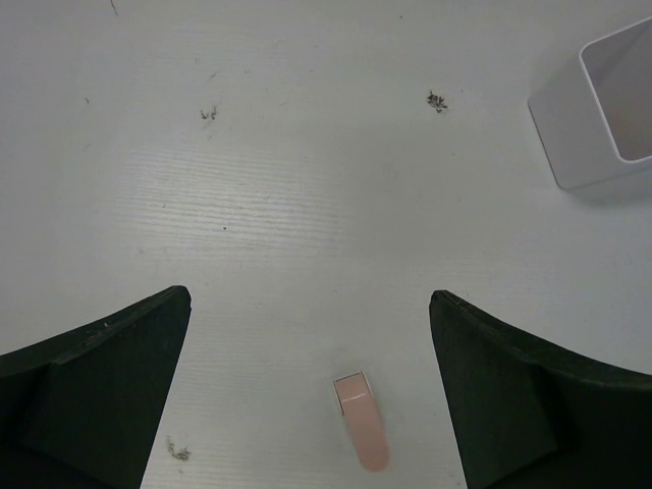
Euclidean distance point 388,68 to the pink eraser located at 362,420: 11.5 inches.
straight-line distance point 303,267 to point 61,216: 7.9 inches.
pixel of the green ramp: Not in this picture.
